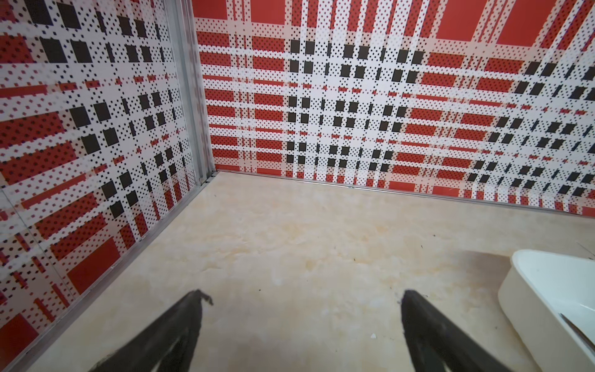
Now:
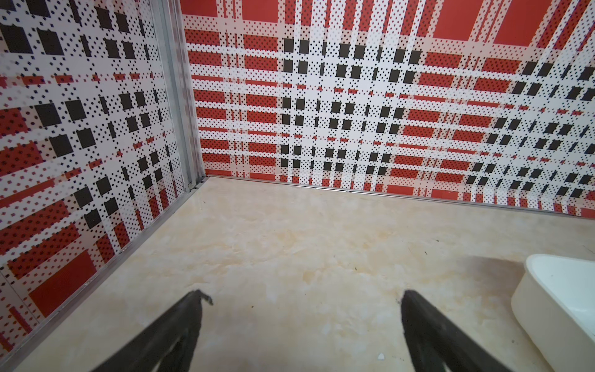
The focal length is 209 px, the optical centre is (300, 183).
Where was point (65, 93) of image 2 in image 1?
[93, 96]
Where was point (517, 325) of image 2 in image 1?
[502, 314]
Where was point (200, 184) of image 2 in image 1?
[211, 178]
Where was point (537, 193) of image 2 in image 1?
[538, 191]
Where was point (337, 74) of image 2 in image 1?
[342, 74]
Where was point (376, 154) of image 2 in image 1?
[378, 152]
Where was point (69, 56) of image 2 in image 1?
[96, 63]
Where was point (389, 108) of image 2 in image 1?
[391, 107]
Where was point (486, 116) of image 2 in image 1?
[488, 115]
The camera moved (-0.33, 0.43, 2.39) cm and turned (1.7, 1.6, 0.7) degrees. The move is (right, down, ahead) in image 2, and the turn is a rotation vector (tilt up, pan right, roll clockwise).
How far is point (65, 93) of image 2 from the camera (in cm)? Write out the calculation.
Same point in image 1: (93, 96)
Lens distortion: small
With the camera's turn undone = (93, 96) rotated by (-1.7, -1.6, -0.7) degrees = (83, 103)
Shift in x = 83 - 65 = 18 px
Pixels from centre = 83 - 300 = -217 px
Depth = (focal length * move right - pixels from centre * move ahead) / shift = (209 * (-0.33) - (-217) * 2.39) / 18 = (-68.97 - (-518.63)) / 18 = 449.66 / 18 = 25.0 cm
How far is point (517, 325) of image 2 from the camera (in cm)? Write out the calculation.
Same point in image 1: (502, 314)
Lens distortion: small, but non-square pixels can throw off triangulation
Depth by eye: about 24.5 cm
